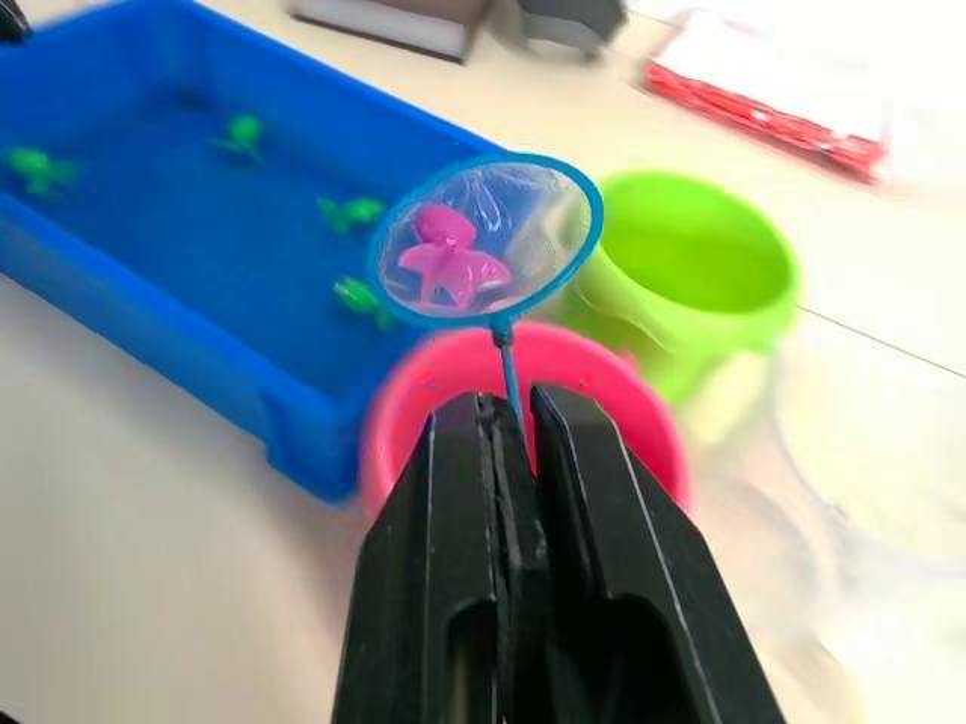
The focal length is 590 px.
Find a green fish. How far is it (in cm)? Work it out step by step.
Position in the image: (41, 172)
Endpoints: (29, 192), (46, 153)
Size in the image = √((46 − 29)² + (192 − 153)²) = 43 px
Physical size ≈ 2.4 cm
Distance = focal length × physical size ÷ size in the image = 590 × 2.4 ÷ 43 = 32.9 cm
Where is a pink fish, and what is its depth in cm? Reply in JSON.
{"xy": [444, 257], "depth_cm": 17.8}
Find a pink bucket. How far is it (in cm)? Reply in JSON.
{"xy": [430, 373], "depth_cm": 22.8}
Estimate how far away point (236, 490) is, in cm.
25.1
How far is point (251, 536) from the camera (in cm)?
24.2
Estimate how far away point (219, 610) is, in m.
0.227
